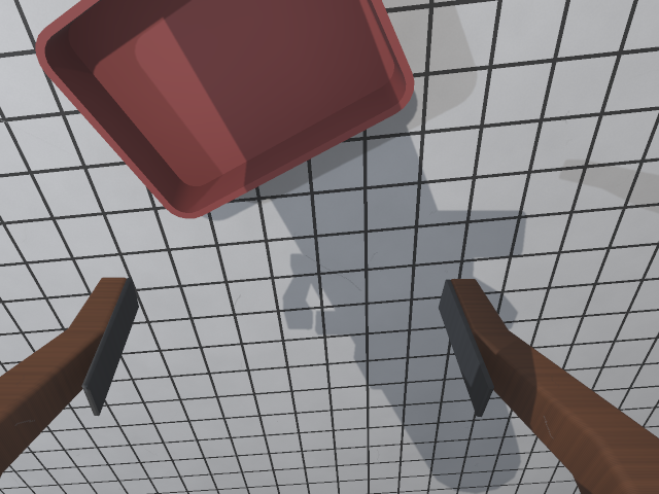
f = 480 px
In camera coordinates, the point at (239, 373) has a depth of 35.6cm.
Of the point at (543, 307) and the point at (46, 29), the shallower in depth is the point at (46, 29).
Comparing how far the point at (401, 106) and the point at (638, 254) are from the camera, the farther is the point at (638, 254).
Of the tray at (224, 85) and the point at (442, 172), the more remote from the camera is the point at (442, 172).
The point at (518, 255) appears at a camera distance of 30.5cm.
